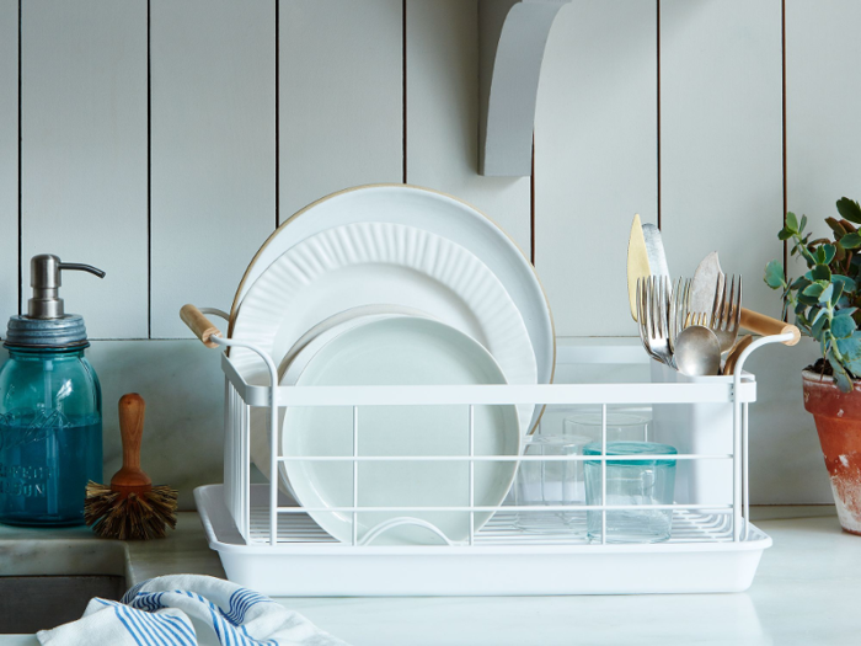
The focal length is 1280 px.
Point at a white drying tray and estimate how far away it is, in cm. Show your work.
Location: (475, 564)
Opposite edges: (209, 544), (755, 564)
Apparent size = √((755 - 209)² + (564 - 544)²) = 546 px
True size ≈ 42.7 cm
Distance = focal length · true size / apparent size = 1280 · 42.7 / 546 = 100.1 cm
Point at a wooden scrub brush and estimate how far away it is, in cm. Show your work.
Location: (130, 489)
Opposite edges: (129, 538), (132, 393)
Apparent size = √((132 - 129)² + (538 - 393)²) = 145 px
True size ≈ 13.0 cm
Distance = focal length · true size / apparent size = 1280 · 13.0 / 145 = 114.8 cm
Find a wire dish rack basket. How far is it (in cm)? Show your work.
Location: (493, 546)
Opposite edges: (198, 497), (744, 497)
Apparent size = 744 - 198 = 546 px
True size ≈ 42.7 cm
Distance = focal length · true size / apparent size = 1280 · 42.7 / 546 = 100.1 cm
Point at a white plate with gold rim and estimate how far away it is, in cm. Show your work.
Location: (432, 222)
Opposite edges: (294, 214), (540, 286)
Apparent size = √((540 - 294)² + (286 - 214)²) = 256 px
True size ≈ 23.6 cm
Distance = focal length · true size / apparent size = 1280 · 23.6 / 256 = 118.0 cm
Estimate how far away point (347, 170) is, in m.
1.267
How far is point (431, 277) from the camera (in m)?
1.141
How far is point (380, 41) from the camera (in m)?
1.264
